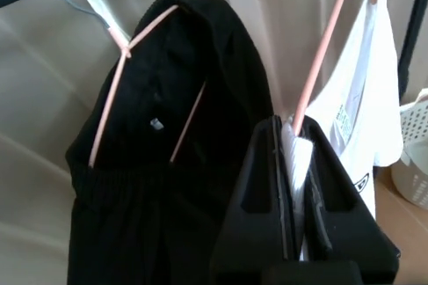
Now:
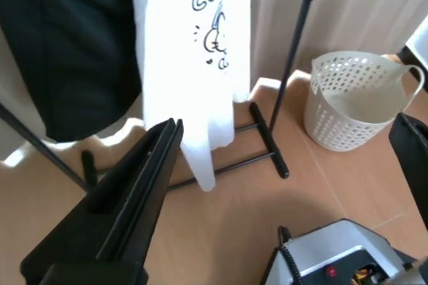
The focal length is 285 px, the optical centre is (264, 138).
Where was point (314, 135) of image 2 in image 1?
[414, 200]
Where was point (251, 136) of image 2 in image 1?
hidden
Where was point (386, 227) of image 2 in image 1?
out of view
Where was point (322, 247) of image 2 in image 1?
out of view
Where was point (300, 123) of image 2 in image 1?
[390, 186]
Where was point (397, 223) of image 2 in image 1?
out of view
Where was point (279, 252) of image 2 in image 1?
out of view
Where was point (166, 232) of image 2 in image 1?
out of view
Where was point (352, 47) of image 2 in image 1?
[422, 87]
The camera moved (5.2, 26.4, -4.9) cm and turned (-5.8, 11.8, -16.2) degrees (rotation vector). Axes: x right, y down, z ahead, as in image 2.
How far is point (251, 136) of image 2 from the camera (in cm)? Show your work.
In image 1: hidden, so can't triangulate
Depth ~ 133.1 cm
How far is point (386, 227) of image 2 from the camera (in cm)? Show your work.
In image 1: out of view, so can't triangulate
Depth ~ 120.2 cm
